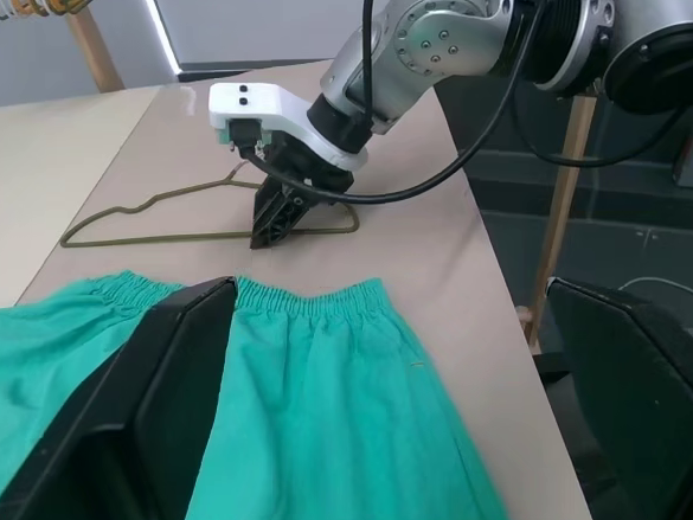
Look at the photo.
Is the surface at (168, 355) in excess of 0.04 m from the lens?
yes
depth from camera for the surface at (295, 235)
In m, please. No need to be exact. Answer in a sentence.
The surface at (295, 235) lies at roughly 0.38 m from the camera.
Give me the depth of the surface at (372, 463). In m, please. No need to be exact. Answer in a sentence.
Measured from the camera, the surface at (372, 463) is 0.23 m away.
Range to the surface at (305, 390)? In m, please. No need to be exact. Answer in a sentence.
The picture puts the surface at (305, 390) at a depth of 0.25 m.
